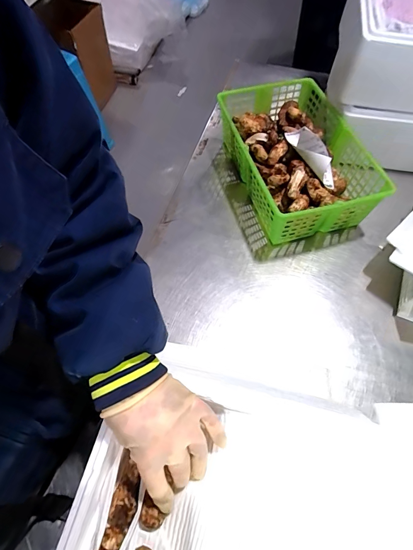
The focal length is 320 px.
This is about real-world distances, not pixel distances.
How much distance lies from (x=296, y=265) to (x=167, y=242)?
0.797ft

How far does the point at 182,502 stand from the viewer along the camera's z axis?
33.9 cm

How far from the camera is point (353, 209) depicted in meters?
0.563

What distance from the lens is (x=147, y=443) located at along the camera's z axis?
0.286 metres

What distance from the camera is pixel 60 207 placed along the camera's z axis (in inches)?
7.46

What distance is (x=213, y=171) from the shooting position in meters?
0.728

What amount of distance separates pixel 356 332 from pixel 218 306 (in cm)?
22.6

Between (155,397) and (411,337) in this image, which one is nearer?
(155,397)

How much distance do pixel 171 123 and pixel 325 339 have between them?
2096 mm

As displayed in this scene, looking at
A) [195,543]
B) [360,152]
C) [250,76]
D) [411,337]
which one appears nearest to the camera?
[195,543]

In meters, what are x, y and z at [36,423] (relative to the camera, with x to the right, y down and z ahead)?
(-0.158, 0.138, 0.300)

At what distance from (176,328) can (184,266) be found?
120mm

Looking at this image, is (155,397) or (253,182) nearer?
(155,397)

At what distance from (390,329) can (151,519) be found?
432mm

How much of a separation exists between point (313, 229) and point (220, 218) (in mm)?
180

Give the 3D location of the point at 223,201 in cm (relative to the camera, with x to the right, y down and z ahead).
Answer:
(3.5, -15.5, 67.4)

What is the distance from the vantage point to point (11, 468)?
289mm

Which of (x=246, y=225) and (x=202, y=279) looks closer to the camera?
(x=202, y=279)

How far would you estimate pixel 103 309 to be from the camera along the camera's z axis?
0.289 meters

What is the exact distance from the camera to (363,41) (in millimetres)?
556

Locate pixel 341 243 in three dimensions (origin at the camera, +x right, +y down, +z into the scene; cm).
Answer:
(25.7, -6.0, 61.1)

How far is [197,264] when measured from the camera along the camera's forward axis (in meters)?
0.586

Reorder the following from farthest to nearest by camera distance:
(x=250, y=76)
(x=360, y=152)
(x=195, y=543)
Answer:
(x=250, y=76)
(x=360, y=152)
(x=195, y=543)
